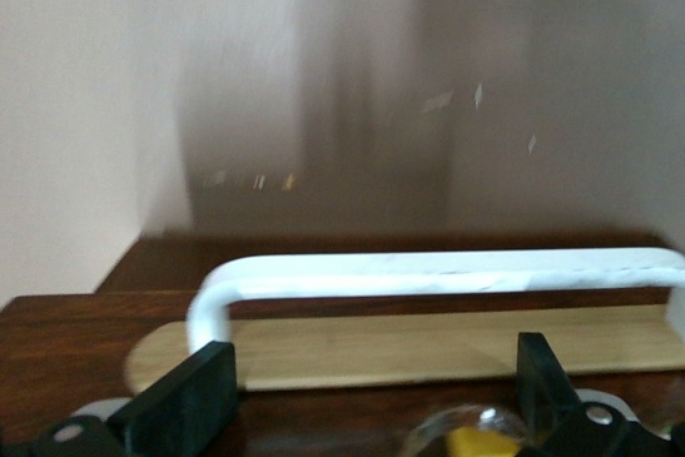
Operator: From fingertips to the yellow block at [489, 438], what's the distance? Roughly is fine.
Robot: Approximately 2 inches.
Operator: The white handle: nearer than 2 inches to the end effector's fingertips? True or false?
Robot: True
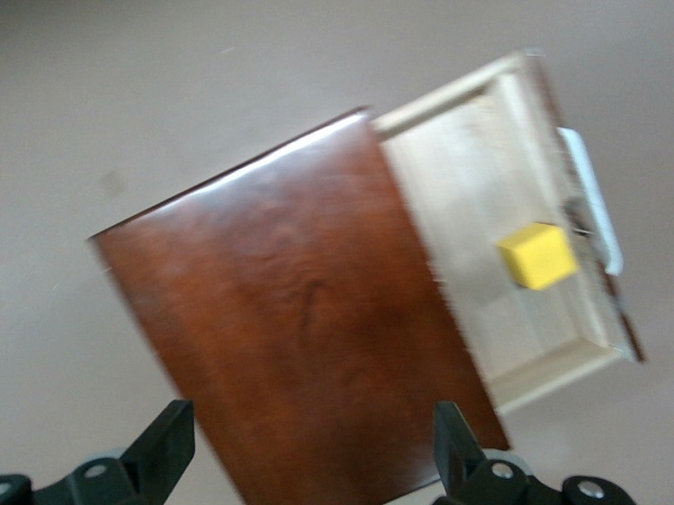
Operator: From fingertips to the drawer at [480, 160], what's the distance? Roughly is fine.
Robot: Approximately 14 inches.
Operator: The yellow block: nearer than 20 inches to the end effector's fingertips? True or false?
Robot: True
